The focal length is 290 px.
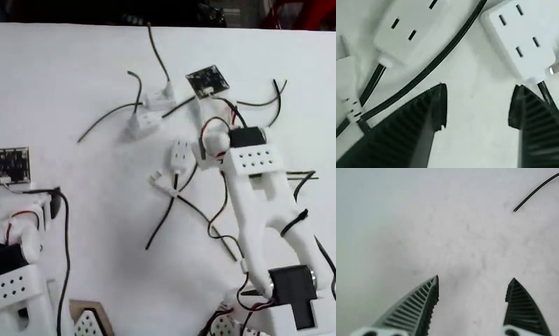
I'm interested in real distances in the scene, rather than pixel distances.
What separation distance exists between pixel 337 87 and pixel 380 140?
107mm

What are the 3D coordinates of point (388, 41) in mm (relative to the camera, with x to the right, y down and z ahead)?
(-37, -27, 182)

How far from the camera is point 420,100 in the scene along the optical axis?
0.122 m

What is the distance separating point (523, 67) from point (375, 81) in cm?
9.5

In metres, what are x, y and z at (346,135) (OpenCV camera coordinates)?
(-0.067, 0.034, 0.200)

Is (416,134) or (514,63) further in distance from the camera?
(514,63)

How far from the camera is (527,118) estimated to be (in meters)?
0.106

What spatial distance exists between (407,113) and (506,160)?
0.377ft

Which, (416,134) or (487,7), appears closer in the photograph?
(416,134)

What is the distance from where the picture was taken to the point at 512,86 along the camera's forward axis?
19.8 centimetres

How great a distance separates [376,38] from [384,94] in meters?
0.039

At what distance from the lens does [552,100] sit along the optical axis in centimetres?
19.9

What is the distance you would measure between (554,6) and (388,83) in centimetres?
12.3

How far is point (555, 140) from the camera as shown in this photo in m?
0.095

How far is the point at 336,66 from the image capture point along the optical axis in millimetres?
191

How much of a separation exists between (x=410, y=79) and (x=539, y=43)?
86 mm

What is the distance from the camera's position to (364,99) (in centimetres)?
19.4

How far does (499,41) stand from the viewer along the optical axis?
0.179 meters

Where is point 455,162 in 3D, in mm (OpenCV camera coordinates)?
(5, 53, 205)

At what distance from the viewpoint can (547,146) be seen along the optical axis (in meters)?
0.092

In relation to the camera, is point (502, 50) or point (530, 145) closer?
point (530, 145)
